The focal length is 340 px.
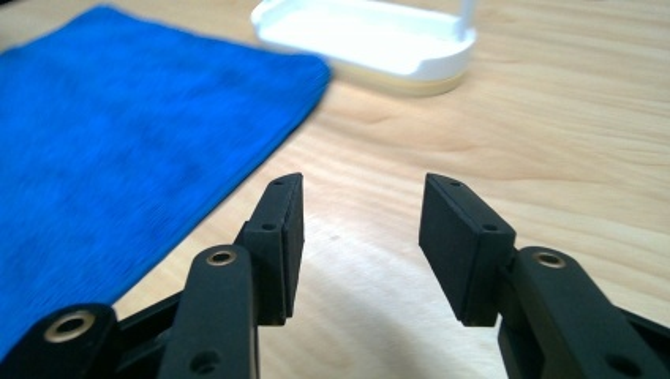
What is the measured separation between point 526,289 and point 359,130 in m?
0.150

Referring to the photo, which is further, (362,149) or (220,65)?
(220,65)

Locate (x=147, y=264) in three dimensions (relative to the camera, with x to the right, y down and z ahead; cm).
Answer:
(-8.3, 3.4, 15.2)

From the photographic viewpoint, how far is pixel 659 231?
0.146m

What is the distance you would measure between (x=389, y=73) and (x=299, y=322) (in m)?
0.157

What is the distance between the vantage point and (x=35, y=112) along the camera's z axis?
0.761 ft

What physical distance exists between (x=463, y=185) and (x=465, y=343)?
0.064 m

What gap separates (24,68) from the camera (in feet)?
0.888

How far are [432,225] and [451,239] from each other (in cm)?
1.2

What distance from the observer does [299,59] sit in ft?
0.787

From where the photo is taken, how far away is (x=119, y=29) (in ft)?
1.018

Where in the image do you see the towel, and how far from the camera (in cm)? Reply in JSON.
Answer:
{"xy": [117, 133], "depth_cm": 21.1}

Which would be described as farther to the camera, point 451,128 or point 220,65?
point 220,65

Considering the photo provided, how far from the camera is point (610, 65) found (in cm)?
22.7

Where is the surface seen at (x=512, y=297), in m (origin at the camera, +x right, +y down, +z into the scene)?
(0.035, 0.022, 0.068)

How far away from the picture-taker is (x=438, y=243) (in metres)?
0.091

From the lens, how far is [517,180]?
16.9cm

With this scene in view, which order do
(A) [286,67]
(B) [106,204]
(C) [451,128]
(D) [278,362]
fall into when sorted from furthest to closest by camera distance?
1. (A) [286,67]
2. (C) [451,128]
3. (B) [106,204]
4. (D) [278,362]
